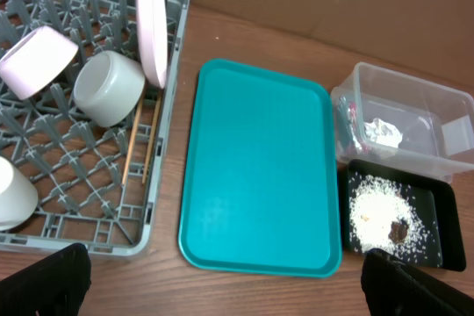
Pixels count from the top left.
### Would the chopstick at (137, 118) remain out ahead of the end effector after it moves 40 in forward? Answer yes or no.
no

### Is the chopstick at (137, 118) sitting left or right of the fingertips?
left

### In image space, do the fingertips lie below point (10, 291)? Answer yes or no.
no

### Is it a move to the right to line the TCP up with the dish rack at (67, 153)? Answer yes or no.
no

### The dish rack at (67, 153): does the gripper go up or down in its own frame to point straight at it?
down

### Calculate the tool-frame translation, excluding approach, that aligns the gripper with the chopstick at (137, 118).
6.2 in to the left, 3.3 in down

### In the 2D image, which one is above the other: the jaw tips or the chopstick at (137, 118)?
the chopstick at (137, 118)

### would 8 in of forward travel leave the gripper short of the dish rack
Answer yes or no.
yes

